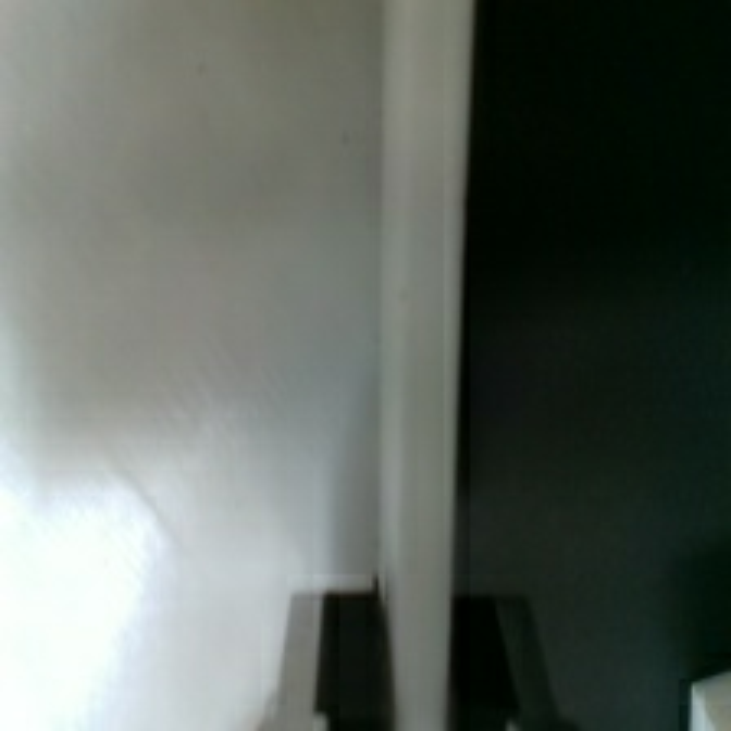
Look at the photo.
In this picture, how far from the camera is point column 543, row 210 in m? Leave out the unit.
0.093
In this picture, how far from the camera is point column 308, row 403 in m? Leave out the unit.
0.078
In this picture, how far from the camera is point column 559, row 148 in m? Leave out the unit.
0.091
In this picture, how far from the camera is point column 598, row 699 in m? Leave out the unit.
0.113
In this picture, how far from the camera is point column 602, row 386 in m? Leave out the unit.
0.100
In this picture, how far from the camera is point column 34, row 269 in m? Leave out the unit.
0.087
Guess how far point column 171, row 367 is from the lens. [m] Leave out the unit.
0.093
